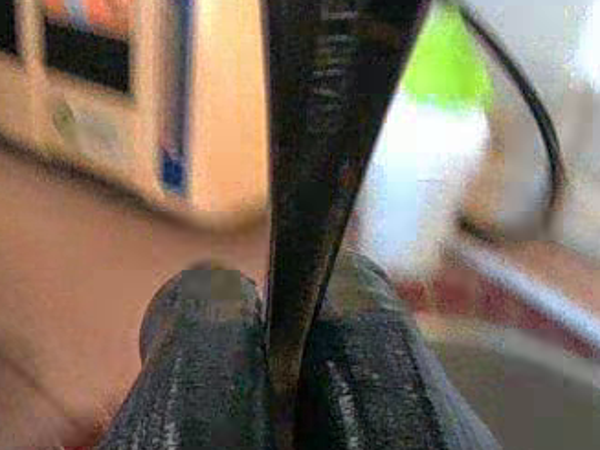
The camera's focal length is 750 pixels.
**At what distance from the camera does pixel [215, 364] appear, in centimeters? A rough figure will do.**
7 centimeters.

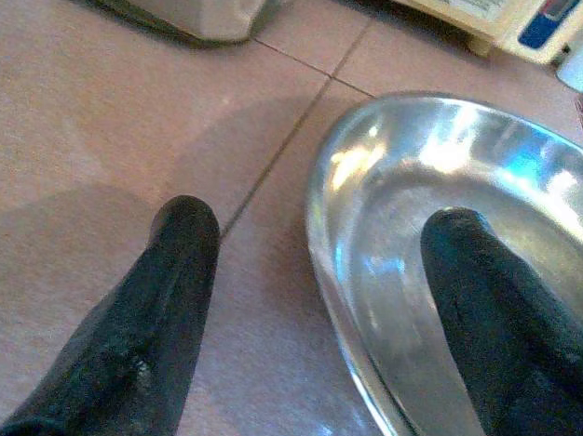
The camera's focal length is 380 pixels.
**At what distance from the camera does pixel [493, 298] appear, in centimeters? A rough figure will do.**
7 centimeters.

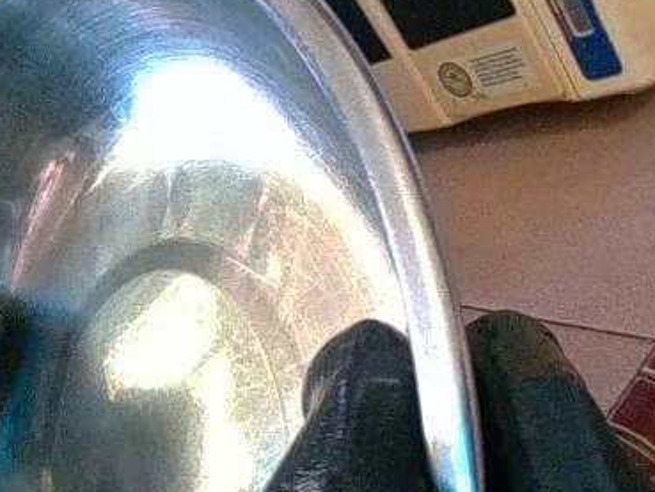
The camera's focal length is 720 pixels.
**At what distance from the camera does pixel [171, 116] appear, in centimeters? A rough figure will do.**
15 centimeters.

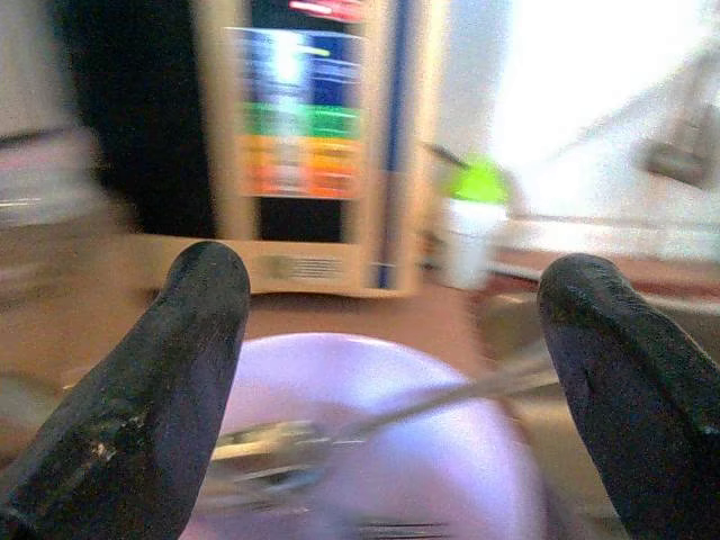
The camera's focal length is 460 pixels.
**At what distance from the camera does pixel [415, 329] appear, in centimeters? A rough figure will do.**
34 centimeters.

